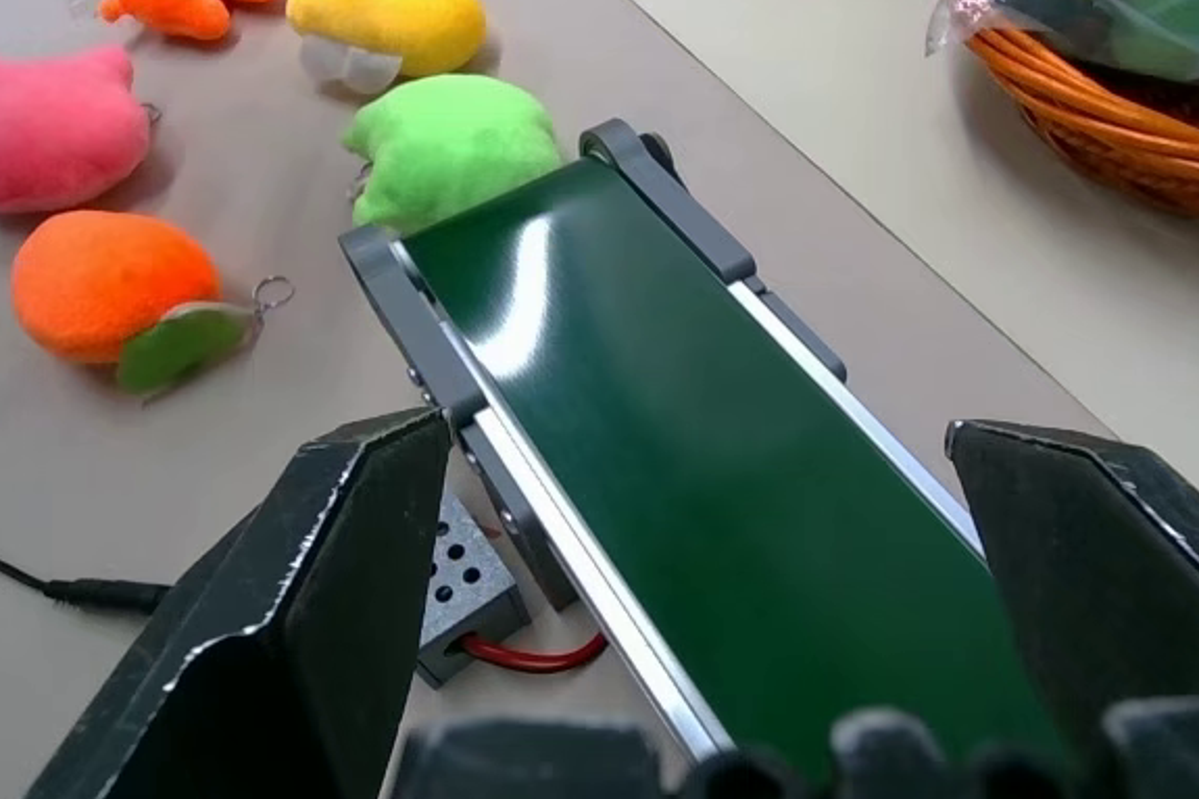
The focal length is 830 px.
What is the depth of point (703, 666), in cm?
19.4
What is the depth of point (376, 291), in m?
0.264
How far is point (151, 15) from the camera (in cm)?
44.3
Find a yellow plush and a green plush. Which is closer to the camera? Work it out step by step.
Yellow plush: at (382, 17), depth ~ 40.3 cm
Green plush: at (451, 142), depth ~ 33.7 cm
Depths: 33.7 < 40.3
Answer: green plush
